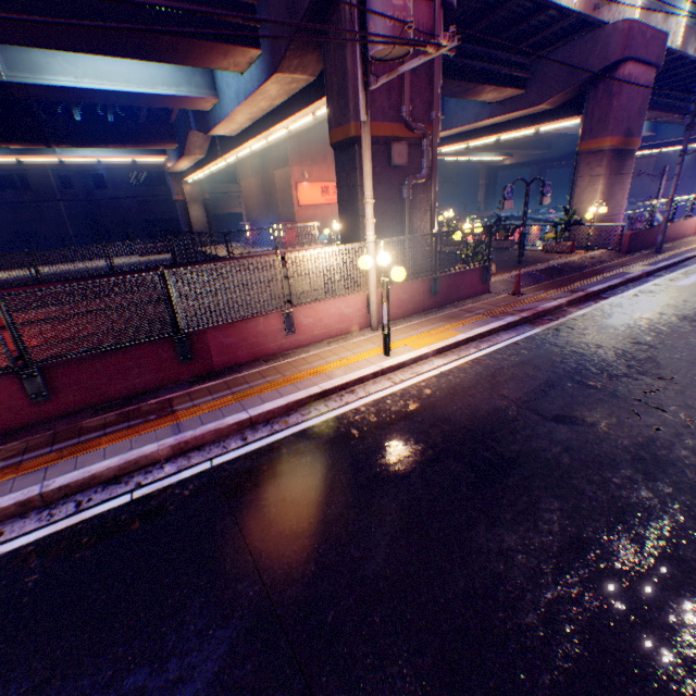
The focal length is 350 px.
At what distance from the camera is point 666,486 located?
4.09 meters

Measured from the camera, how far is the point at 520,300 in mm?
10812

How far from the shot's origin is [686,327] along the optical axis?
843cm

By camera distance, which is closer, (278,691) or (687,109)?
(278,691)

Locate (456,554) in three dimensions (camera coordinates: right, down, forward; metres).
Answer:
(1.09, 2.08, 3.51)

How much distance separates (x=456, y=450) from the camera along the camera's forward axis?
4.93 m

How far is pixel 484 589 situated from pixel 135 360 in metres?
6.50

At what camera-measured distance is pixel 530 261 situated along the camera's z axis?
1579cm

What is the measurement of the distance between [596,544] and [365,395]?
3883 mm

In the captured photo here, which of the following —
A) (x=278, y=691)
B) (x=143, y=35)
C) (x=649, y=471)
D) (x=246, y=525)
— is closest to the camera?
(x=278, y=691)

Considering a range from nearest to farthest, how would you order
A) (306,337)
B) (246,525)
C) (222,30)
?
(246,525) < (306,337) < (222,30)

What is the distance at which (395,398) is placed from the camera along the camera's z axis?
636 cm

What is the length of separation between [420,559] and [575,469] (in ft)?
8.06

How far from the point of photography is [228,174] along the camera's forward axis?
45875mm

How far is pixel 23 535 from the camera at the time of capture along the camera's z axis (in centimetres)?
410

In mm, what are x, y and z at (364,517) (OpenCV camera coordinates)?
(194, 1944, 4000)

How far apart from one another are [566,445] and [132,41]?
47.5 ft

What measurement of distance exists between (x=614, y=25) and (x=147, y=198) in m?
44.2

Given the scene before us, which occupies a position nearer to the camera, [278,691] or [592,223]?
[278,691]

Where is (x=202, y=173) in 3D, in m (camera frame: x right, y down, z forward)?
(-11.71, -14.08, 28.06)

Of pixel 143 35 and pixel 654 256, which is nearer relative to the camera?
pixel 143 35

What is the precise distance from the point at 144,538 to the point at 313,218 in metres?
26.4

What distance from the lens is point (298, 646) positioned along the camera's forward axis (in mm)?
2861
